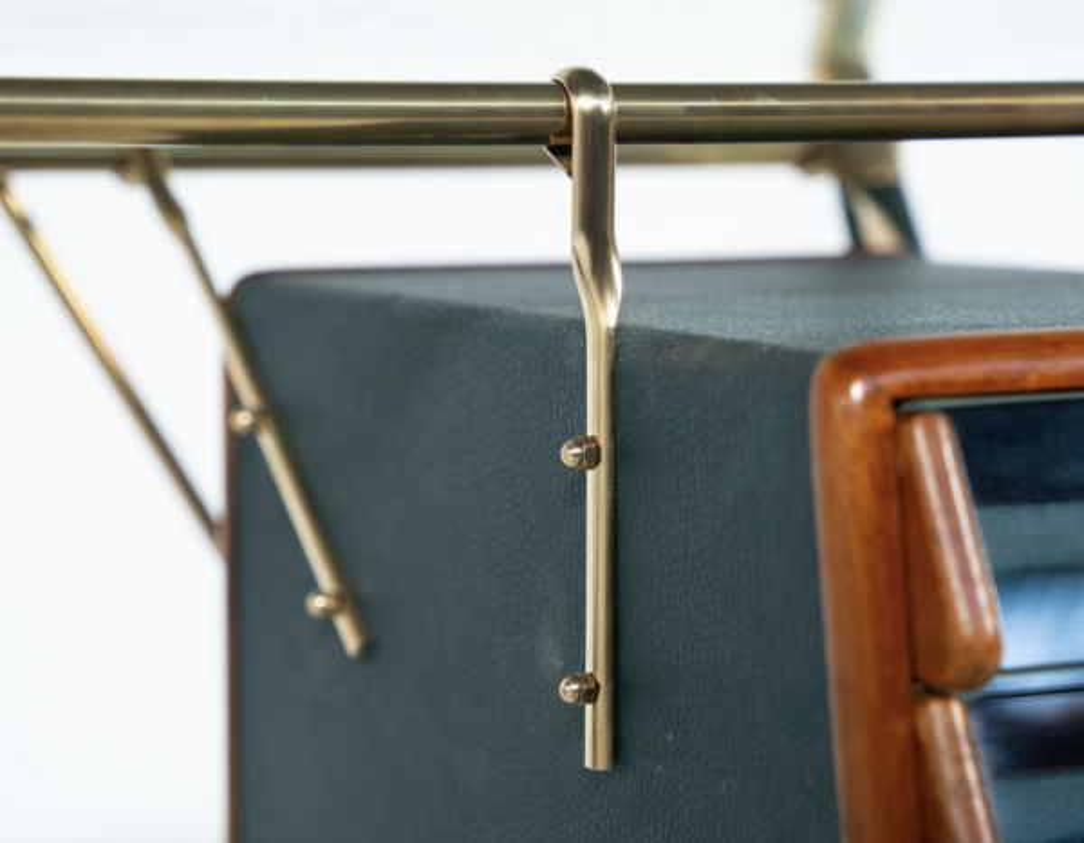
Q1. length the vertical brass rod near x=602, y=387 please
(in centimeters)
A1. About 22.5 cm, I think.

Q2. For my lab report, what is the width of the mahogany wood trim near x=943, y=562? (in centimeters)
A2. Something like 2.1 cm.

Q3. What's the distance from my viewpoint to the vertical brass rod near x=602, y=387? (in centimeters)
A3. The depth is 84.6 cm.

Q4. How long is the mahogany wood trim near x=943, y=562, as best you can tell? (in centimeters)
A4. Best guess, 7.8 cm.

